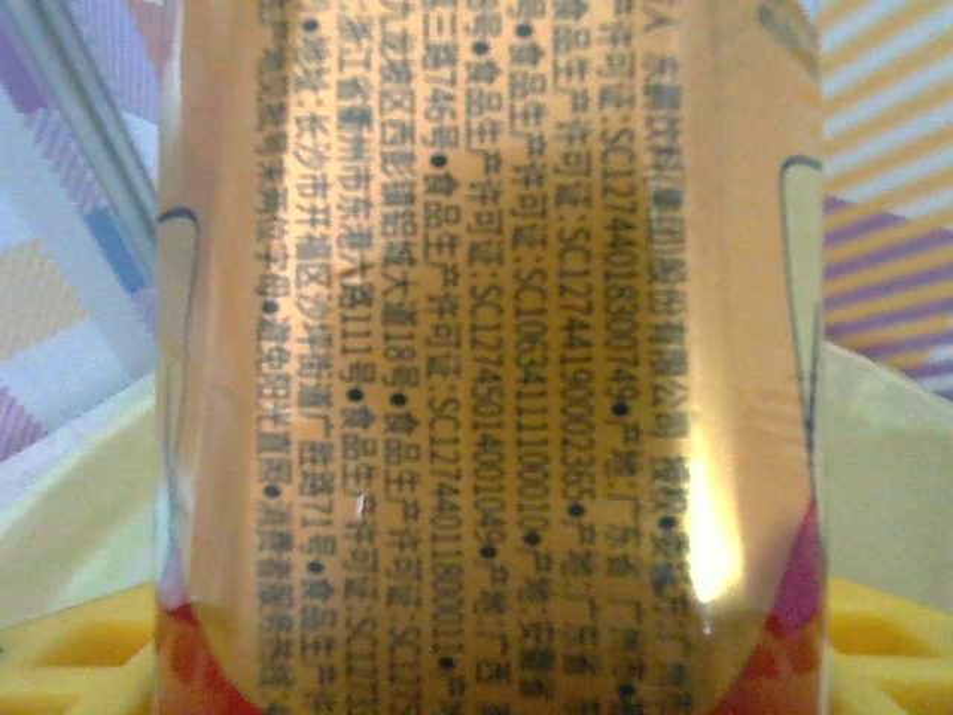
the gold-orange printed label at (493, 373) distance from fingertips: 0.05 m
